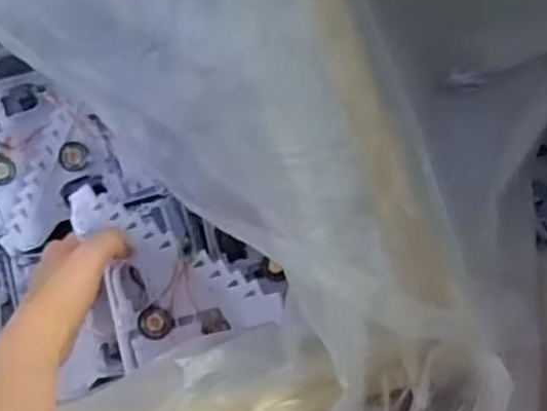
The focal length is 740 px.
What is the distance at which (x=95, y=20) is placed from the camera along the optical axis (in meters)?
0.494

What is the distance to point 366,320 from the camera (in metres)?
0.415

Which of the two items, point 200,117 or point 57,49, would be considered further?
point 57,49

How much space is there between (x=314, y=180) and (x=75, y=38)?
20.1 cm

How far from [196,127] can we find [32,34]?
153 millimetres

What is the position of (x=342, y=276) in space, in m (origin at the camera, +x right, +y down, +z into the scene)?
(0.039, 0.040, 0.420)

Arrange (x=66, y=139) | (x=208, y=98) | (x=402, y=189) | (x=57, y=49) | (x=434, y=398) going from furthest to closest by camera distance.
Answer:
(x=66, y=139) > (x=57, y=49) > (x=208, y=98) > (x=402, y=189) > (x=434, y=398)

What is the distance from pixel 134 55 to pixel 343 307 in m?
0.212

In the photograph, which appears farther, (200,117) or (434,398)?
(200,117)

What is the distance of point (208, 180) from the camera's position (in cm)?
46.9

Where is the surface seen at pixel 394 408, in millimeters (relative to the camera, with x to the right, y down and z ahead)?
(67, 113, 413)

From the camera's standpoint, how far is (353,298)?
0.416m

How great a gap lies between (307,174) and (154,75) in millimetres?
124

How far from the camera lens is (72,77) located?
0.522 meters

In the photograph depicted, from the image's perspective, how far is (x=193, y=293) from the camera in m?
0.558

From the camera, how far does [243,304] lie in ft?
1.822

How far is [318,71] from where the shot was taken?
17.15 inches

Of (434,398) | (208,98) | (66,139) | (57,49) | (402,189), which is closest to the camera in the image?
(434,398)

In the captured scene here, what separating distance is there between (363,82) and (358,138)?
0.106 ft

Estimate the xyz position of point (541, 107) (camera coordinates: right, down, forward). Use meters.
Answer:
(0.216, -0.079, 0.602)

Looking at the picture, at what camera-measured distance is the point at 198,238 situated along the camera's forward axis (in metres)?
0.556

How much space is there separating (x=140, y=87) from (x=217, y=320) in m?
0.187

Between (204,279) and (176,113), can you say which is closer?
(176,113)
